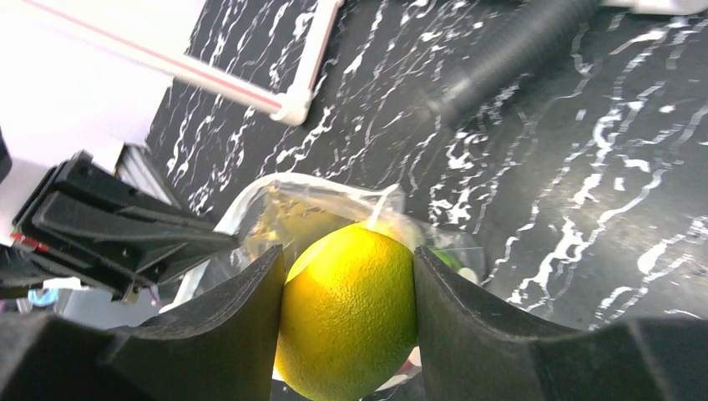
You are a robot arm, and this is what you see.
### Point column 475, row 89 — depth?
About 30.7cm

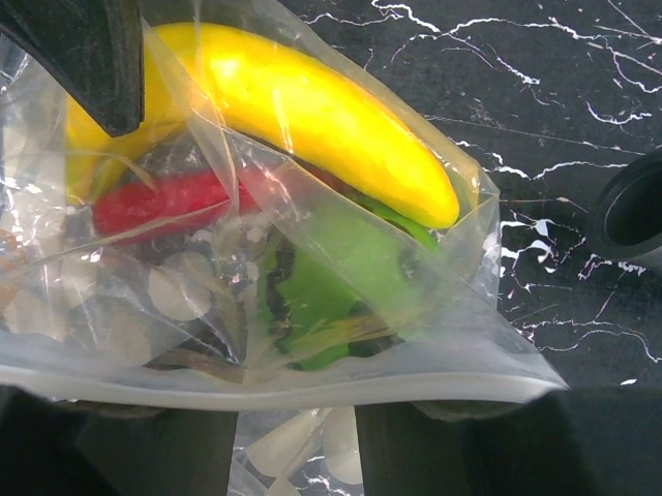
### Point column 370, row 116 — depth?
About 15.7cm

